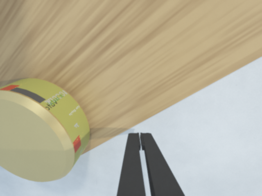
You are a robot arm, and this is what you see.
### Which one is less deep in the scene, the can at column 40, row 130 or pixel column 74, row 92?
the can at column 40, row 130

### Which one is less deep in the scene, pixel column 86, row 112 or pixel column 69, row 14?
pixel column 69, row 14

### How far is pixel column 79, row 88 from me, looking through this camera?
5.0 in

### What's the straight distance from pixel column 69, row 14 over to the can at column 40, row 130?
3.1 in

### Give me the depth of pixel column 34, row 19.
4.4 in

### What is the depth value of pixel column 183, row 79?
4.2 in

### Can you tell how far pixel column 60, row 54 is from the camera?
4.7 in

